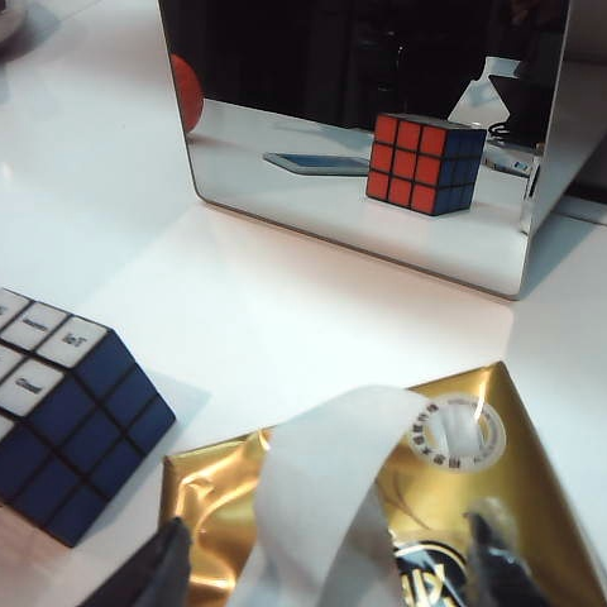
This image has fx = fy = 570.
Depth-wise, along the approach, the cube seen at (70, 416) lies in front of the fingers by 7.3 centimeters.
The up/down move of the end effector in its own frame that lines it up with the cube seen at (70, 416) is 4.5 centimeters down.
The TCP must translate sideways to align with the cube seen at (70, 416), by 9.2 centimeters to the left.
